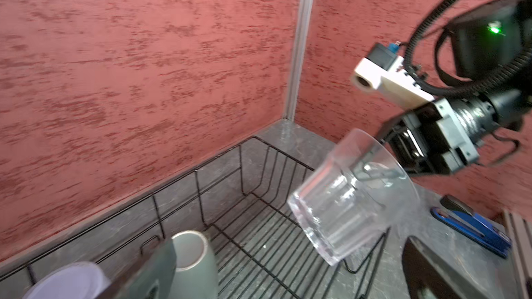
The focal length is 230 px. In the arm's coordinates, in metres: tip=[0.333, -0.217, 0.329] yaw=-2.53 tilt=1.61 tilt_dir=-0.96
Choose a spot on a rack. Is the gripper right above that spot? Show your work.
Rack: at (280, 286)
Going straight down, the gripper lands: below the image
Error right in the image ~ 0.026 m
Error up in the image ~ 0.175 m
Image right, in the arm's axes = (cos(yaw), sin(yaw)) = (cos(-2.53), sin(-2.53)) = (-0.819, -0.574)
Image up, in the arm's axes = (-sin(yaw), cos(yaw)) = (0.574, -0.819)
Move = error right * image right + error up * image up = 0.026 * (-0.819, -0.574) + 0.175 * (0.574, -0.819) = (0.079, -0.158) m
Target = tip + move = (0.333, -0.217) + (0.079, -0.158) = (0.412, -0.375) m
Length of the move = sqrt(0.079**2 + (-0.158)**2) = 0.177 m
Lined up (within 0.02 m)? 0.177 >= 0.02, so no
